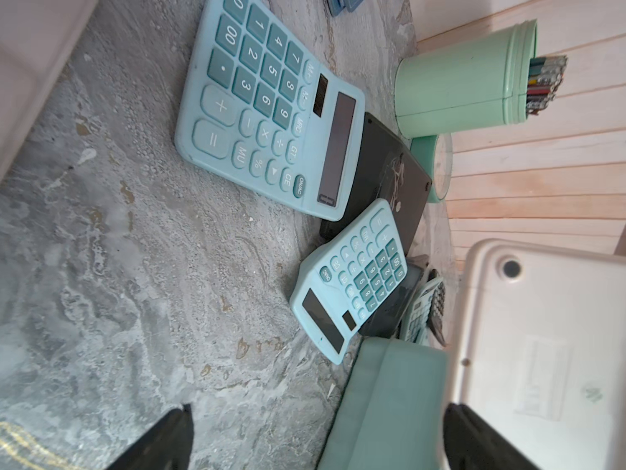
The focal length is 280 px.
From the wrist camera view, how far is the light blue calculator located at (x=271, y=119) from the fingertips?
7.3 inches

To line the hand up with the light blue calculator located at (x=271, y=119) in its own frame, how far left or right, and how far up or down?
1.4 inches to the left; 3.1 inches up

